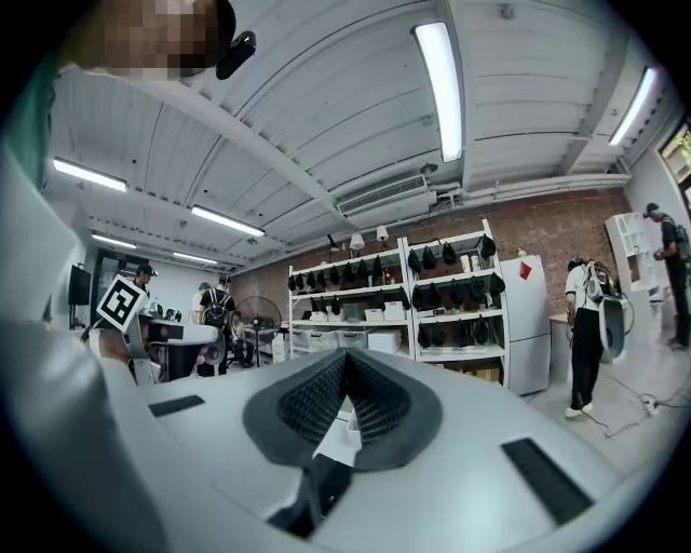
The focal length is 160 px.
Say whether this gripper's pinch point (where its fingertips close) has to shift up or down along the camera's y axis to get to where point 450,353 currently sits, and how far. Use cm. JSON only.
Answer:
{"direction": "down", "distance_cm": 88.6}

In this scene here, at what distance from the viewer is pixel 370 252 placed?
120.23 inches

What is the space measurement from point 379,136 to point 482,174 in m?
1.784

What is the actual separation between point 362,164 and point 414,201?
91.8cm

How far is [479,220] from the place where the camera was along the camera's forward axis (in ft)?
6.984

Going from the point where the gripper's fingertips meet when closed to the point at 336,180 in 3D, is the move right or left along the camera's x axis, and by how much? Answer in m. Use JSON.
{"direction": "left", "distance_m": 0.148}

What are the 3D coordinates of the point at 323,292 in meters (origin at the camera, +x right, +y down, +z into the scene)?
(-0.403, 0.356, 2.783)

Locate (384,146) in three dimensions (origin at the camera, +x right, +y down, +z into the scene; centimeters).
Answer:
(45.5, -149.6, 165.4)

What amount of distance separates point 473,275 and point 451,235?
1059mm

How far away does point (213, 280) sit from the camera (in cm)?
519.7

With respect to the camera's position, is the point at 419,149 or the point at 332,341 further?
the point at 332,341

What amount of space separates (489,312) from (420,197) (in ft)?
5.671

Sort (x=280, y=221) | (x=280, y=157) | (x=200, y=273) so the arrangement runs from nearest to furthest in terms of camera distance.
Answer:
(x=280, y=157)
(x=280, y=221)
(x=200, y=273)

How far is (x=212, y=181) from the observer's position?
6.099ft

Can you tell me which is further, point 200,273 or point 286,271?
point 200,273

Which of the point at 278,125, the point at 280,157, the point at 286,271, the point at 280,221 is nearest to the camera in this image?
the point at 278,125

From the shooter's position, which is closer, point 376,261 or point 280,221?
point 376,261

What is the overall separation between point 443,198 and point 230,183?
3.242 m

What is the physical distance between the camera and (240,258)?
195.49 inches

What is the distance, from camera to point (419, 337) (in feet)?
5.606

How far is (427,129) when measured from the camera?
4.475ft

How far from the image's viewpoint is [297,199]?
258.7 centimetres

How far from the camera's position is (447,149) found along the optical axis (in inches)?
47.72

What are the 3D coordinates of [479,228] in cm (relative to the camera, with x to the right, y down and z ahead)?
(209.3, -67.7, 211.8)

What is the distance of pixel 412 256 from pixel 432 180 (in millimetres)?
1382

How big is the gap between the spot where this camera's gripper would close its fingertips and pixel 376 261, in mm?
2060

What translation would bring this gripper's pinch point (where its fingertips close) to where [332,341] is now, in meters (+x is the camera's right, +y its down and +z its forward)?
(-0.219, 1.024, 2.277)
